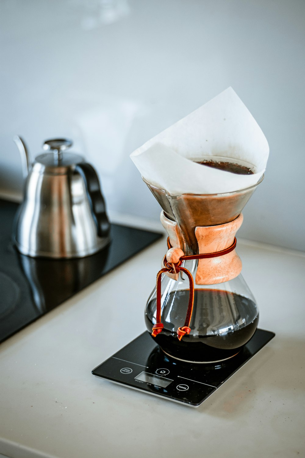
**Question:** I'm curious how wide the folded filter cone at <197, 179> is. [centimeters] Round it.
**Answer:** 15 cm.

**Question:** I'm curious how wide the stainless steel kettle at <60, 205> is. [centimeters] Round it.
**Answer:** 13 cm.

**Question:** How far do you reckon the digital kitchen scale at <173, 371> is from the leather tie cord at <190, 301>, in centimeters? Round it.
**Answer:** 10 cm.

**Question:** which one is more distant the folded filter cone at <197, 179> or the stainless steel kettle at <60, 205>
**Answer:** The stainless steel kettle.

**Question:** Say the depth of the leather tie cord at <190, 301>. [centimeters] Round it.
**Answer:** 83 cm.

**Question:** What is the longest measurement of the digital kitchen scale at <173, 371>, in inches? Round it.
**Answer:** 8 in.

